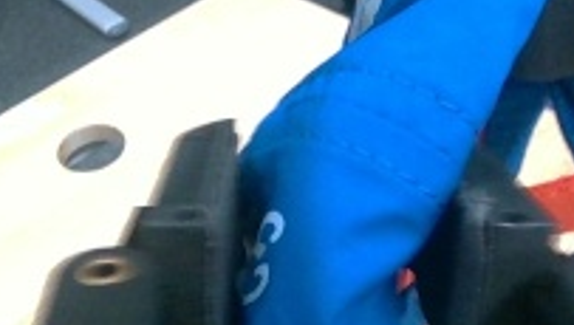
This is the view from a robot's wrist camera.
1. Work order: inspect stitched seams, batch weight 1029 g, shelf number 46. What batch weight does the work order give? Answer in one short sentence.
The batch weight is 1029 g.
2. For this image, is the spot at (490, 190) less than 2 inches away from the camera? True or false?
False
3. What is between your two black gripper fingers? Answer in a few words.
A blue fabric item
4. When you look at this photo, can you tell me which of the two, the spot at (52, 238) or the spot at (504, 18), is positioned farther away from the camera that took it?
spot at (52, 238)
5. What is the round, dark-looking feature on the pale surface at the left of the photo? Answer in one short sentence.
It is a round hole cut through the pale board.
6. how far between the spot at (55, 46) and the point near (374, 139)
(Unit: inches)
64.3
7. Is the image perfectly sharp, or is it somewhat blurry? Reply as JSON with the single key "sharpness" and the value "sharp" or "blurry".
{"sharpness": "blurry"}
